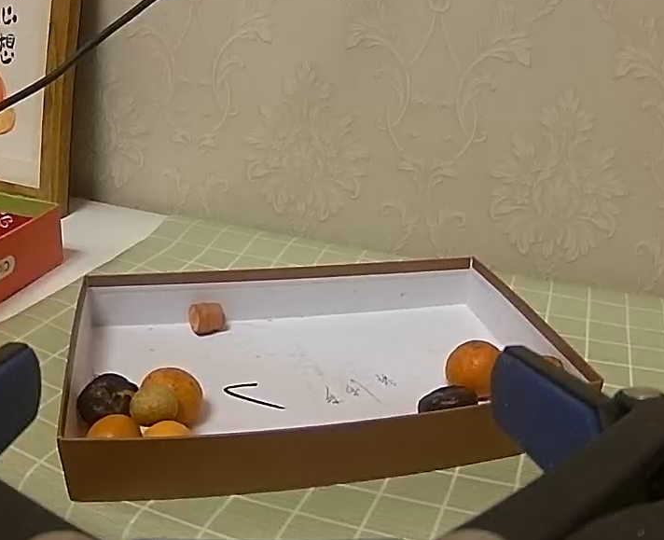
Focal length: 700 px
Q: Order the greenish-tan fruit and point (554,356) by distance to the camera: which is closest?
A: greenish-tan fruit
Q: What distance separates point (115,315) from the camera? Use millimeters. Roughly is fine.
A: 543
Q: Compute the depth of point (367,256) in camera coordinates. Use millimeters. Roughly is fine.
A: 695
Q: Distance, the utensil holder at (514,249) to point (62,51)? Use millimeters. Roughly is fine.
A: Not found.
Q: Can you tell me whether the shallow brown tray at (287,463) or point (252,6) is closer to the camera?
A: shallow brown tray at (287,463)
